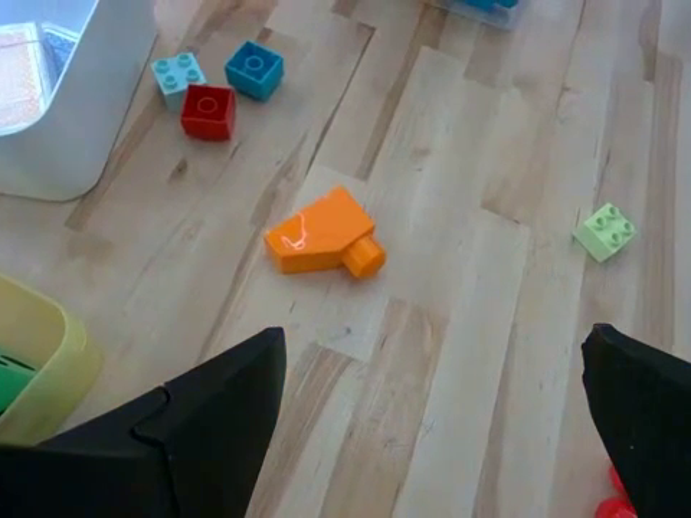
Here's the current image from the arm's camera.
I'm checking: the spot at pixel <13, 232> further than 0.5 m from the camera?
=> no
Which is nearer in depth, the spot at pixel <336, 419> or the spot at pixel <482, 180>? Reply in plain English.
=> Measured from the camera, the closer of the spot at pixel <336, 419> and the spot at pixel <482, 180> is the spot at pixel <336, 419>.
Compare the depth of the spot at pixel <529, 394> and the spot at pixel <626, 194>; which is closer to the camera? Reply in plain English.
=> Looking at the spot at pixel <529, 394> and the spot at pixel <626, 194>, the camera sits closer to the spot at pixel <529, 394>.
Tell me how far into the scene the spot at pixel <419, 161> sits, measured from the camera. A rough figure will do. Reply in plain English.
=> The depth of the spot at pixel <419, 161> is 0.36 m.
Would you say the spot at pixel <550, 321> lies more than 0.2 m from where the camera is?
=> yes
